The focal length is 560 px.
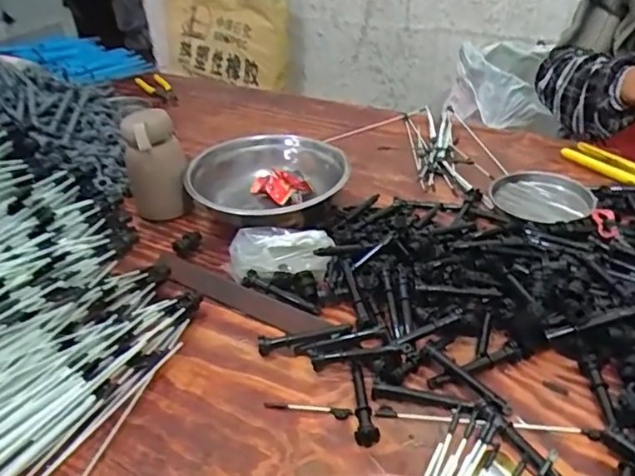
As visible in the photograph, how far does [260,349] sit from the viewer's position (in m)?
0.59

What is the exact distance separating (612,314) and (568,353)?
5.8cm

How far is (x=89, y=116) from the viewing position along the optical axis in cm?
108.5

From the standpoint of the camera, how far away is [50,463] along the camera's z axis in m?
0.49

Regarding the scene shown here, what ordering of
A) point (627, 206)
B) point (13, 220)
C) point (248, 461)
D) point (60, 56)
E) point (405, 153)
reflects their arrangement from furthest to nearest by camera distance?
point (60, 56), point (405, 153), point (627, 206), point (13, 220), point (248, 461)

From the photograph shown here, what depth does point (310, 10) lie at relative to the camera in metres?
2.38

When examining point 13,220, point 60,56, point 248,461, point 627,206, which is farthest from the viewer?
point 60,56

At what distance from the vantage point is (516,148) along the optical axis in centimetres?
101.0

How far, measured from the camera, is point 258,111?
119.2 centimetres

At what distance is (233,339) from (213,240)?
210mm

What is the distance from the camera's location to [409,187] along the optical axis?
2.824 ft

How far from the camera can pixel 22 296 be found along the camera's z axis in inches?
21.87

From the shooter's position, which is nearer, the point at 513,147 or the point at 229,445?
the point at 229,445

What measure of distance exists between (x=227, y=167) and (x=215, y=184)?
7.7cm

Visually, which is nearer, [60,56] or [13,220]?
[13,220]

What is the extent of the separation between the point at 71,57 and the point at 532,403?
1575 mm

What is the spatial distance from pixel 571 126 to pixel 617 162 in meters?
0.23

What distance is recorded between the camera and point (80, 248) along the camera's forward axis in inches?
23.30

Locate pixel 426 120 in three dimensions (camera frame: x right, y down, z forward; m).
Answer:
(0.212, -0.229, 1.094)

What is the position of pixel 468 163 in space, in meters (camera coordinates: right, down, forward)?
(0.243, -0.120, 0.907)

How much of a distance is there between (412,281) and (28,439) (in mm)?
399

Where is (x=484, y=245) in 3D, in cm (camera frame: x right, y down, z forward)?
(20.2, 0.9, 67.9)

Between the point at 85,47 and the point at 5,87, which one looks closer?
the point at 5,87
